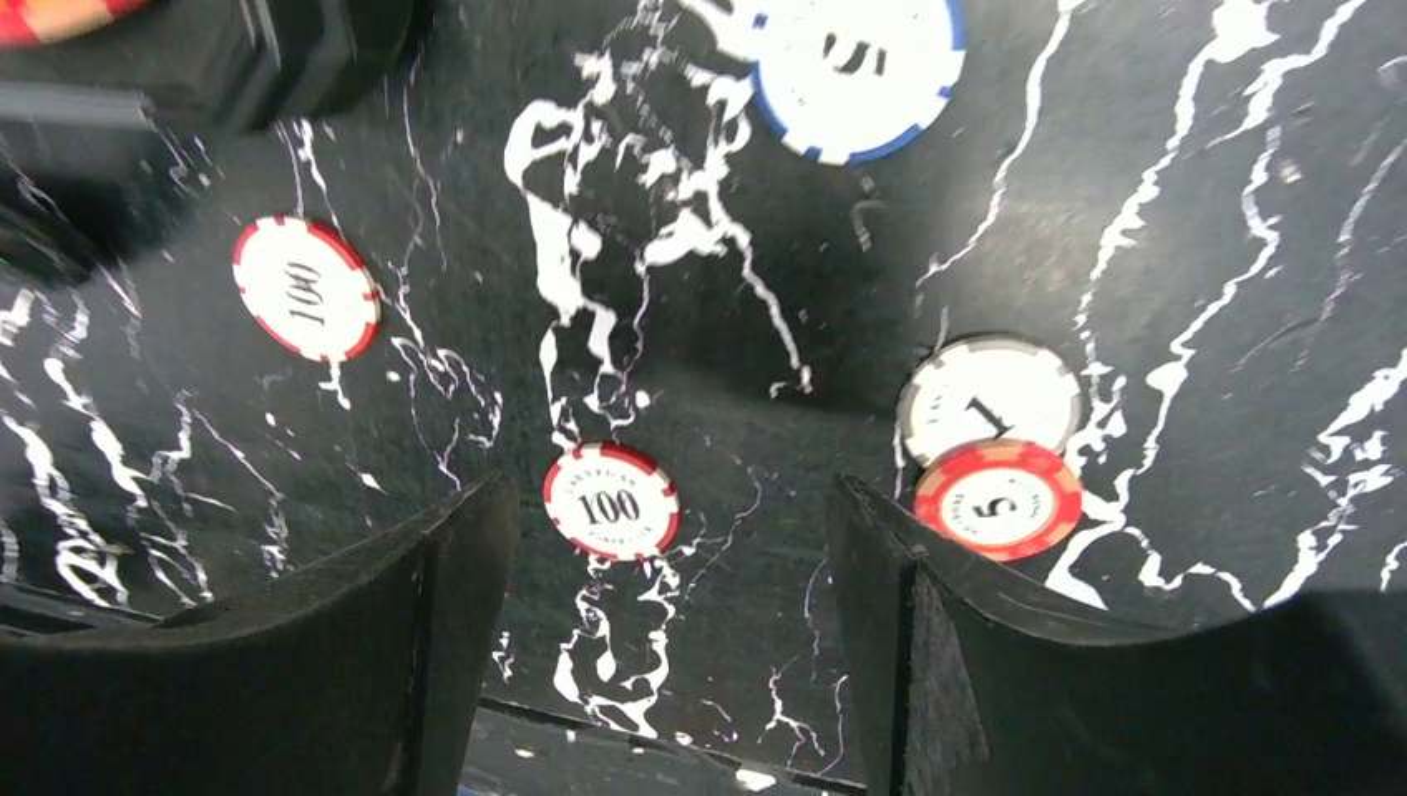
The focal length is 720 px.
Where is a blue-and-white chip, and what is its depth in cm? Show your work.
Position in the image: (856, 58)
Endpoints: (754, 82), (954, 82)
Size in pixels = 954 - 754 = 200 px
Physical size ~ 3.8 cm
Distance from the camera = focal length * physical size / size in pixels = 720 * 3.8 / 200 = 13.7 cm
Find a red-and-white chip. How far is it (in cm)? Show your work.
Position in the image: (608, 490)
Endpoints: (549, 470), (673, 532)
Size in pixels = sqrt((673 - 549)**2 + (532 - 470)**2) = 139 px
Physical size ~ 4.0 cm
Distance from the camera = focal length * physical size / size in pixels = 720 * 4.0 / 139 = 20.7 cm
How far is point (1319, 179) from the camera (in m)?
0.134
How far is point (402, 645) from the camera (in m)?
0.094
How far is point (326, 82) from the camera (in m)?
0.123
